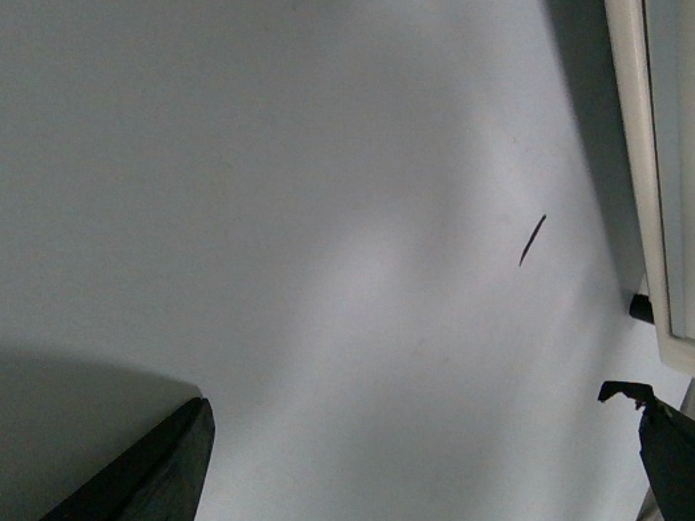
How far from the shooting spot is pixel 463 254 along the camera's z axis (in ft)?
0.52

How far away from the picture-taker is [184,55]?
83mm

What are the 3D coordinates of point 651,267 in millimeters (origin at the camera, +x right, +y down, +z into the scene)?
(139, 3, 236)

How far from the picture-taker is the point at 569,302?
24.6 centimetres

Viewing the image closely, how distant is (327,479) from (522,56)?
0.423ft

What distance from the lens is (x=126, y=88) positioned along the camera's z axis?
7.8cm

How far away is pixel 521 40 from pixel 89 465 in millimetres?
146

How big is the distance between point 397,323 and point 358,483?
0.05 metres

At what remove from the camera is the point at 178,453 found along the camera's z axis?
8.1 cm

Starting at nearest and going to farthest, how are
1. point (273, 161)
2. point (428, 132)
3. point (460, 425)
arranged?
point (273, 161)
point (428, 132)
point (460, 425)

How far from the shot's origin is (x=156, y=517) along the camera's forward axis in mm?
76

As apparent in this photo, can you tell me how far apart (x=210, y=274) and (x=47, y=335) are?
2.8 cm

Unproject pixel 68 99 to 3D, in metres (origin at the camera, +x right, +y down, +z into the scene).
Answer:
(-0.037, -0.021, 0.073)

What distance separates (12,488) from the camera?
0.258 ft

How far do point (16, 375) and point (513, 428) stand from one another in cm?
21.2

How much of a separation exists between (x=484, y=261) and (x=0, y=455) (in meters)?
0.14

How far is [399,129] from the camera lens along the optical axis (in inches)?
4.81

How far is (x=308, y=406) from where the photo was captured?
0.402 ft

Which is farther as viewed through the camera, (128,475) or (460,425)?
(460,425)

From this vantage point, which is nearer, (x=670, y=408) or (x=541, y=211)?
(x=670, y=408)

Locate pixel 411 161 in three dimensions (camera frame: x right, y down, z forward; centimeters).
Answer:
(1.5, -2.4, 12.8)

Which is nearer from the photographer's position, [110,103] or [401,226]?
[110,103]

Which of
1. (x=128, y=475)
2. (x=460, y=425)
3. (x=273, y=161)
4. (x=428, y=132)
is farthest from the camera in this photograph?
(x=460, y=425)
